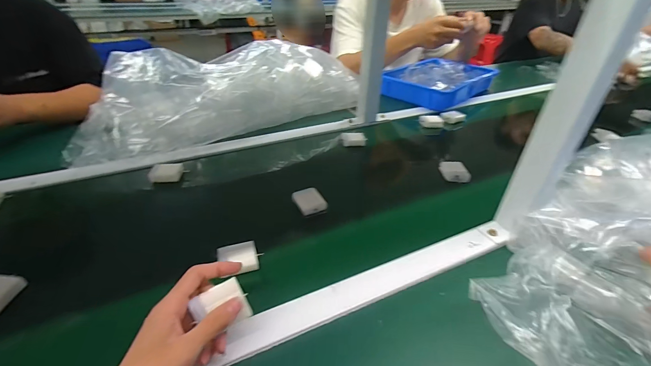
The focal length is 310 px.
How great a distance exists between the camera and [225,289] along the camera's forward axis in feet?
1.015

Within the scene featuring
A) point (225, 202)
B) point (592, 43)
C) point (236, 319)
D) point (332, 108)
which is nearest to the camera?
point (236, 319)

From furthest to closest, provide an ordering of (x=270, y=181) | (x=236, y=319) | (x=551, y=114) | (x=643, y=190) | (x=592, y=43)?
(x=270, y=181) > (x=643, y=190) > (x=551, y=114) > (x=592, y=43) > (x=236, y=319)

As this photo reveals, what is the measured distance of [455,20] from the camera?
818 millimetres

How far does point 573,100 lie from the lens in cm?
36.3

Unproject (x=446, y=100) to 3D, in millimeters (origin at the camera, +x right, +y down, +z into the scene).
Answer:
(331, -226, 855)

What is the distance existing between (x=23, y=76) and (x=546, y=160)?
1.062 m

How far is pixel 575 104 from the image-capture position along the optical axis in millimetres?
362

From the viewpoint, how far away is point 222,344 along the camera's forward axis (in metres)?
0.302

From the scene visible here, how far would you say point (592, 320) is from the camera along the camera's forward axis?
35.8 cm

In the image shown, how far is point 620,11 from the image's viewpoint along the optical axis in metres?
0.307

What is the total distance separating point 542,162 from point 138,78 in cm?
75.2

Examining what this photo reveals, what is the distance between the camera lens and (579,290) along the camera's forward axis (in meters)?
0.376

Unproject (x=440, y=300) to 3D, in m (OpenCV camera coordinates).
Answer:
(0.140, 0.143, 0.378)

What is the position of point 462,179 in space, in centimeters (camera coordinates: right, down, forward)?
(25.9, -0.6, 59.3)

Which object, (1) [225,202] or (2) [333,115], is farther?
(2) [333,115]

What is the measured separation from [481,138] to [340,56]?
1.858 ft

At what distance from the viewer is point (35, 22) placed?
73.3 cm

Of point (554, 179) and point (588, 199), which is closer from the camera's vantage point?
point (554, 179)

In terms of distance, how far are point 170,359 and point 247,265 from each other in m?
0.154

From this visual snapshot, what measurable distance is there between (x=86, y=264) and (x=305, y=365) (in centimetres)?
81.1

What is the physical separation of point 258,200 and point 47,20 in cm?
68.3

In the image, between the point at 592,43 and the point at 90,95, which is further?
the point at 90,95
